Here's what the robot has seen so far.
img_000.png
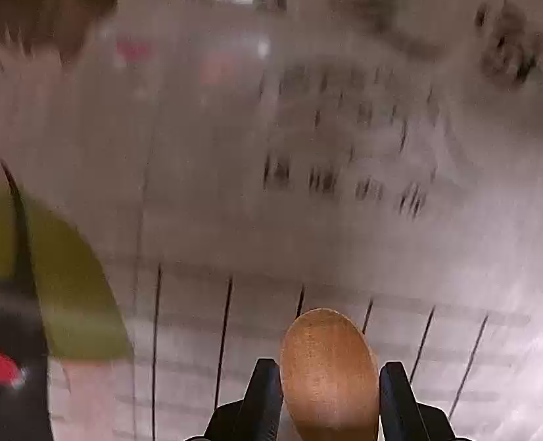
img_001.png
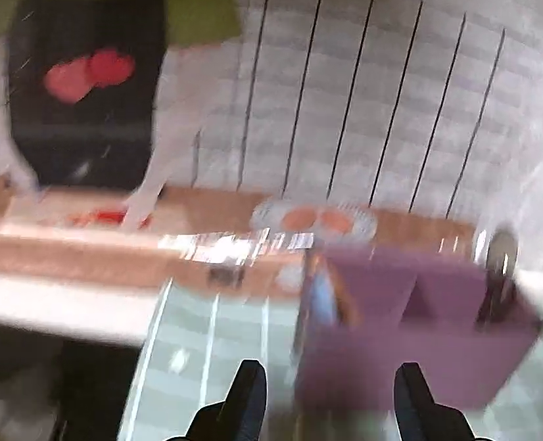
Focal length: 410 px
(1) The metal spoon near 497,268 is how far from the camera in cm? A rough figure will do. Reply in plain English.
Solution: The metal spoon near 497,268 sits about 30 cm away.
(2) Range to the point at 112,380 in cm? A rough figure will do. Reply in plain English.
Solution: Somewhere near 29 cm.
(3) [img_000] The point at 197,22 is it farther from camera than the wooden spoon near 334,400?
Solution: Yes
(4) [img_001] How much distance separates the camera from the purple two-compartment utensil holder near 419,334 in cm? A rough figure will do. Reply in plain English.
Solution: The depth is 24 cm.
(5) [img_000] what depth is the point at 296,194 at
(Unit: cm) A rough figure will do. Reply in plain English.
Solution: Its depth is about 22 cm.
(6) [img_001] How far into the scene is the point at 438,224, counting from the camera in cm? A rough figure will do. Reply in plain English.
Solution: Roughly 38 cm from the viewpoint.
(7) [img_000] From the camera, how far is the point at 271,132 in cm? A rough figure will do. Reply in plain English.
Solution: 21 cm.
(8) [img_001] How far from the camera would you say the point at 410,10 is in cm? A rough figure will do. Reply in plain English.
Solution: It's about 28 cm away.
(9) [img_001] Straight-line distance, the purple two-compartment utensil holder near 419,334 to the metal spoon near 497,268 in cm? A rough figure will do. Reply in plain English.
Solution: ~12 cm
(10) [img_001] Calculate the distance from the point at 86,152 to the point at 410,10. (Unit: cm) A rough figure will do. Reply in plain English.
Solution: Best guess: 30 cm.
